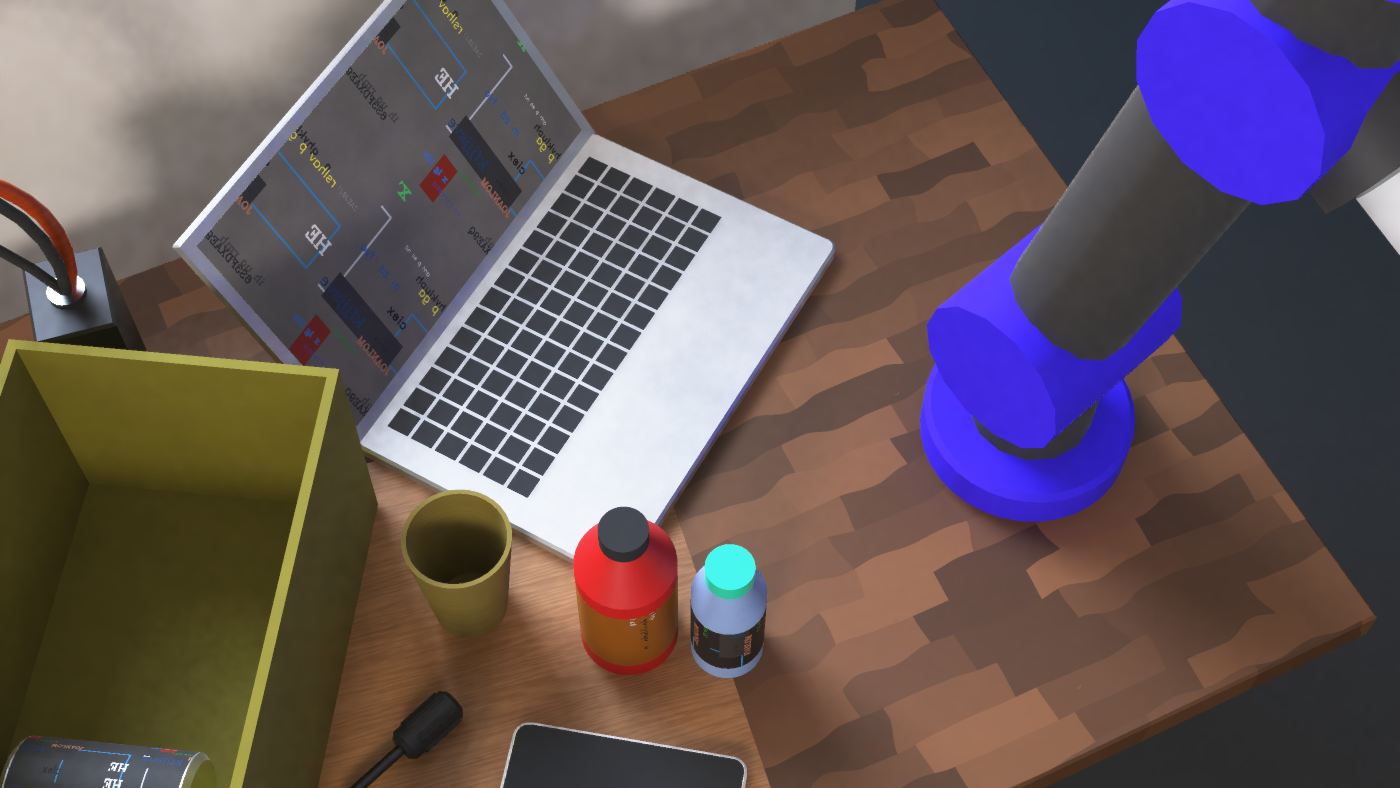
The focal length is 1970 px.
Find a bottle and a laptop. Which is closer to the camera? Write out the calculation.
Bottle: at (728, 613), depth ~ 117.6 cm
Laptop: at (500, 274), depth ~ 139.3 cm
Compare the depths: 117.6 < 139.3
Answer: bottle
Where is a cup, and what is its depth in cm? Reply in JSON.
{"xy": [459, 555], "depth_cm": 126.3}
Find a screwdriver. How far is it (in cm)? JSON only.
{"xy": [418, 733], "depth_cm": 120.4}
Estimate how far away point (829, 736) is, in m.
1.23
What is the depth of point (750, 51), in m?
1.52
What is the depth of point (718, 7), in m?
1.65
